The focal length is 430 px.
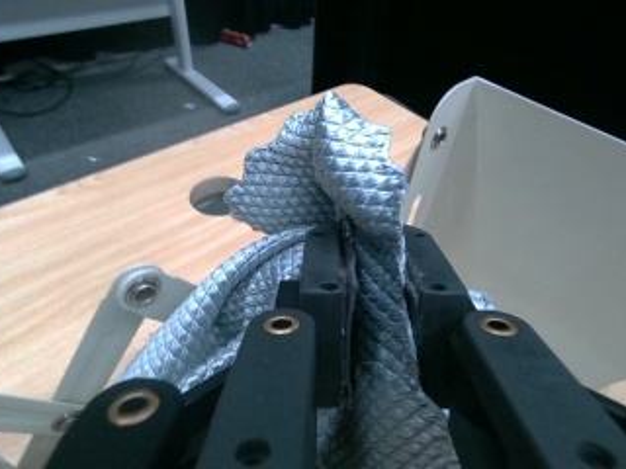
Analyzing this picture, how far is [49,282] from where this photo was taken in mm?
284

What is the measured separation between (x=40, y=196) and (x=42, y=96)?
1.521 metres

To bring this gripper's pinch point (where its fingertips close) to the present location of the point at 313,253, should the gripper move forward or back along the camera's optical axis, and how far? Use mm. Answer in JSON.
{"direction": "back", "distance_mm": 23}

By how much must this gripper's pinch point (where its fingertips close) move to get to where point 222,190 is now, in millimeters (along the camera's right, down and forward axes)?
(-89, -45, 250)

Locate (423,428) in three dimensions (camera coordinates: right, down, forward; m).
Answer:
(0.021, 0.037, 0.079)

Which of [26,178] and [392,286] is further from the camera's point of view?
[26,178]

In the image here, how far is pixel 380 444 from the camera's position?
8.2 cm

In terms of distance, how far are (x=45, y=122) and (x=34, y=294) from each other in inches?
56.99

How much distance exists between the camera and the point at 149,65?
5.893ft

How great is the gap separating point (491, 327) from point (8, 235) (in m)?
0.344

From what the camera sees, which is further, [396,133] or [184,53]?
[184,53]

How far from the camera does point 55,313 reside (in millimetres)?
268

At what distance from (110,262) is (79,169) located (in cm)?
117.1

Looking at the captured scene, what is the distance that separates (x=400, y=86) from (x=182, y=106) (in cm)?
82.7

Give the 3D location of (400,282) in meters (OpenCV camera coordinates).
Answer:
(0.018, 0.010, 0.086)

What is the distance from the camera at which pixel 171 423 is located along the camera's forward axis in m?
0.056

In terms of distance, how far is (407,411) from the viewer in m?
0.080

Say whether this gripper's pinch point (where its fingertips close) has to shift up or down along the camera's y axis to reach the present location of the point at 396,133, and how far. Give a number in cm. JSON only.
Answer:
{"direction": "up", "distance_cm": 11.4}

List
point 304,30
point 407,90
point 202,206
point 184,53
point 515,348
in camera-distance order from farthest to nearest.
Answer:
point 304,30 > point 184,53 > point 407,90 > point 202,206 > point 515,348

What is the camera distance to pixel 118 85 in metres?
1.666

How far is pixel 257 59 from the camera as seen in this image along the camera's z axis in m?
1.915

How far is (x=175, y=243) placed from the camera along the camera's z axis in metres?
0.317

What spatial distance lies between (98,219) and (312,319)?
304mm

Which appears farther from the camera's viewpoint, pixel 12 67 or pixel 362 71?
pixel 12 67

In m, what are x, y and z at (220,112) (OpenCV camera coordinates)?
(-0.344, -0.454, 1.586)

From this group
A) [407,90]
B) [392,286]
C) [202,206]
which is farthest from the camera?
[407,90]

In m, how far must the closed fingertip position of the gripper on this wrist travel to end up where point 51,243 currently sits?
0.278
